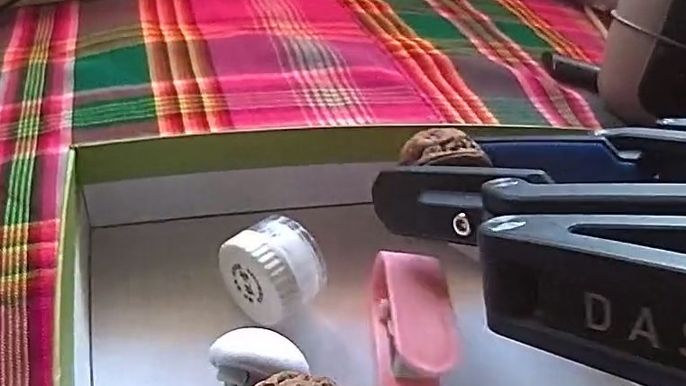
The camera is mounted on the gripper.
Determine the physical width of the white ribbed cap. (Unit: mm) No need to be exact.
29 millimeters.
What's the 3D distance the white ribbed cap @ (270, 269) to the pink clip @ (413, 327)?
(a) 39 millimeters
(b) 64 millimeters
(c) 24 millimeters
(d) 105 millimeters
(a)
